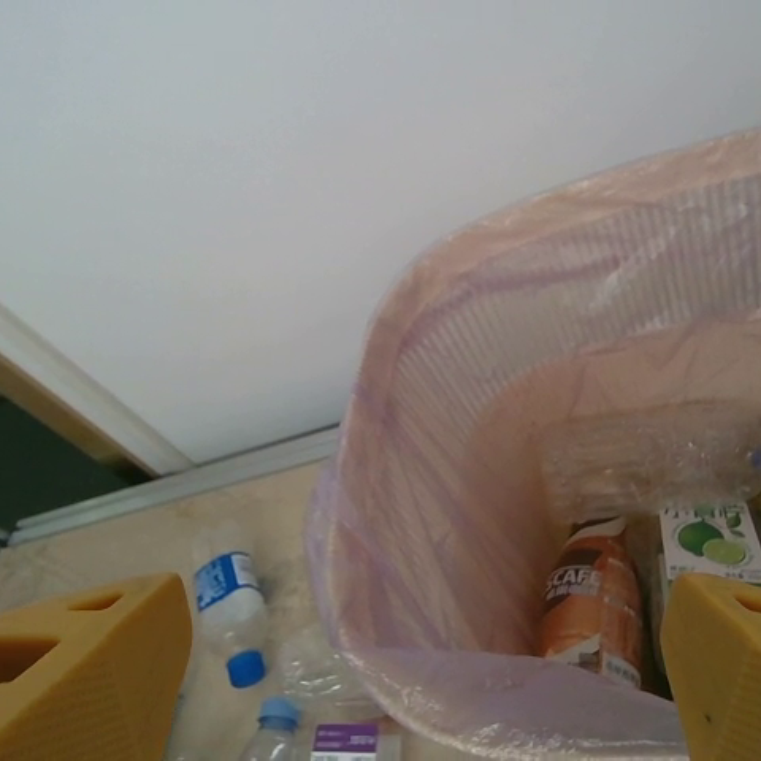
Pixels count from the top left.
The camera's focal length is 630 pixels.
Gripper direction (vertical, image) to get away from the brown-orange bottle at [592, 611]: up.
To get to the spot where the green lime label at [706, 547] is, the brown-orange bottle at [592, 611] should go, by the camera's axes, 0.07 metres right, 0.03 metres up and 0.01 metres forward.
